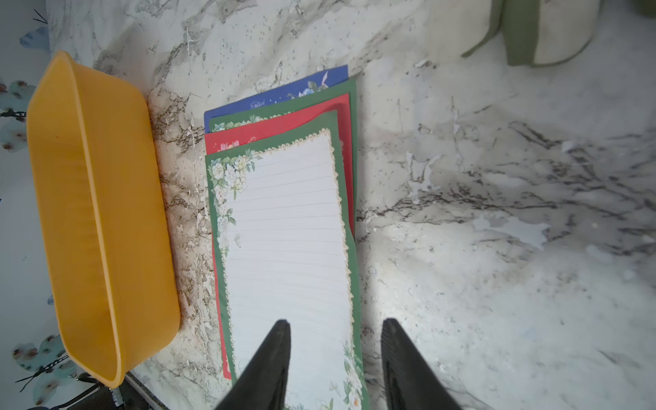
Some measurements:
1. how far in front of the tool tip is the yellow plastic tray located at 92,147, along the approach
[m] A rough figure will do. Tell me briefly.
Around 0.17 m forward.
2. My camera shows the yellow plastic tray; should I move up or down in this frame to point straight at it? Tell me briefly.
Needs to go up.
3. Robot, how far are your fingertips from the stationery paper located at 283,244 (m)? A rough figure will do. Answer in a sentence.
It measures 0.12 m.
4. Tell me the sideways distance I'd have to cover to line up with the yellow plastic tray. [m] A rough figure will do. Answer in a sentence.
It comes to 0.24 m left.
